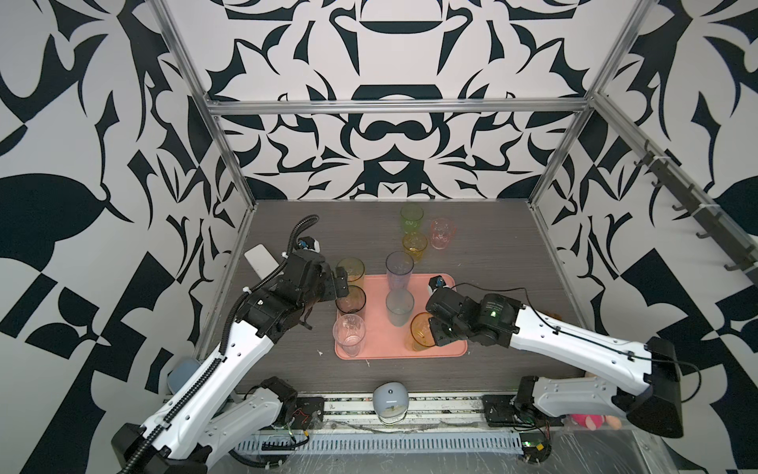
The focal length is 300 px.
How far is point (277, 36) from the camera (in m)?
0.821
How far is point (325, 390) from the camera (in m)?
0.790
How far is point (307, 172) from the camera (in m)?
1.159
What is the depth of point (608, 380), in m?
0.448
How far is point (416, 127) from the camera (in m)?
1.044
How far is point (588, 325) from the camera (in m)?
0.955
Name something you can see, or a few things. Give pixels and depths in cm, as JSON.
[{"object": "green short glass", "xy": [412, 214], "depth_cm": 107.7}, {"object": "clear tall glass", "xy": [349, 329], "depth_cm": 82.8}, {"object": "white slotted cable duct", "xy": [415, 441], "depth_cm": 71.7}, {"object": "white round timer device", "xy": [391, 399], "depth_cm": 69.8}]
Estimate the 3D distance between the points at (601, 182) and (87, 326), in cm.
132.5
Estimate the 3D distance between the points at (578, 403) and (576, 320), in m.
0.454
